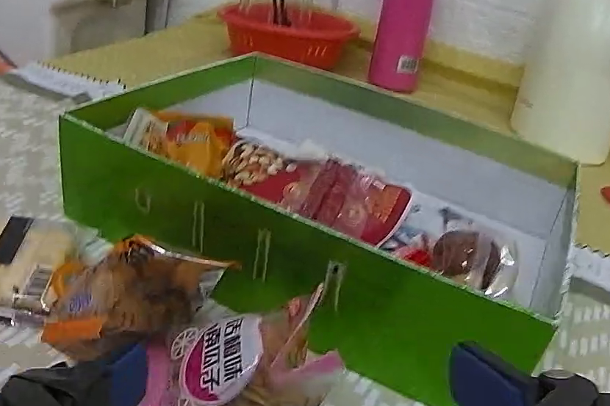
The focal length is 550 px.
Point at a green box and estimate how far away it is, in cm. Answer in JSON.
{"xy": [300, 262], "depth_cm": 23.9}
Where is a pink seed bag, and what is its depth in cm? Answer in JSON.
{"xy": [234, 394], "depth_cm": 18.0}
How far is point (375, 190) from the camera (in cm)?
31.5
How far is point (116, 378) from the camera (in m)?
0.107
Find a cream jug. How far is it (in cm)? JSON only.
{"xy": [586, 49], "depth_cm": 52.5}
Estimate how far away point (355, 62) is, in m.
0.747
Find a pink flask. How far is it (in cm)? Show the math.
Pixel: (410, 16)
Opposite edges: (381, 8), (431, 18)
Apparent size = √((431 - 381)² + (18 - 8)²) = 51 px
Real size ≈ 6.3 cm
Distance from the camera = focal length · real size / apparent size = 550 · 6.3 / 51 = 67.9 cm
